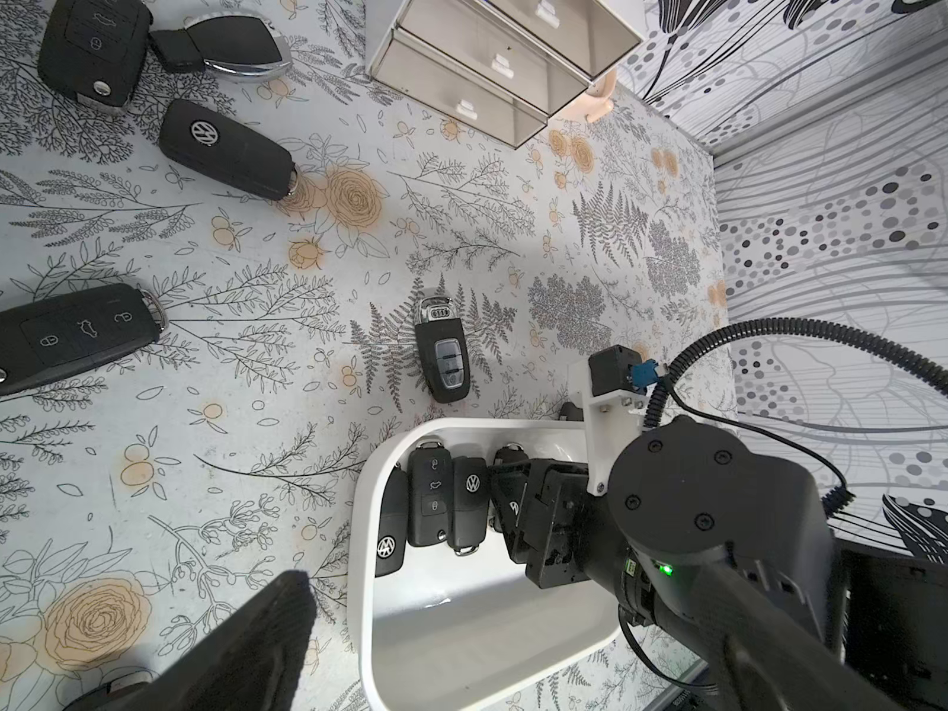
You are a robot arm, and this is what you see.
Operator: What distance is the white storage box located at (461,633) from the robot's fingertips? No need to be exact. Reply in plain English.
Robot: From the end effector fingertips to the white storage box it is 257 mm.
Operator: Homework: given the wrist camera view, must the robot's hand move up or down to point directly at the black car key located at (50,339)? Reply in plain English.
Robot: Per the wrist feed, pointing the jaws at the black car key located at (50,339) needs a move up.
Operator: Does reaching the black three-button flip key located at (393,505) mean moving the hand left or right? Reply in plain English.
Robot: To line up with the black three-button flip key located at (393,505), the gripper must shift left.
Operator: how far forward along the gripper's pointing direction is the black three-button flip key located at (393,505) relative to the finger tips
No need to be exact. Reply in plain English.
Robot: Along where the gripper points, the separation between its tips and the black three-button flip key located at (393,505) is 137 mm.
Operator: From the fingertips, how far forward (along the gripper axis) is the black car key located at (50,339)? No need to be exact. Reply in plain English.
Robot: The axial distance from the jaws to the black car key located at (50,339) is 104 mm.
Operator: Which direction, left or right, aligns the end effector with the black car key located at (50,339)? Reply in plain English.
Robot: In this image, the black car key located at (50,339) sits on the gripper's left.
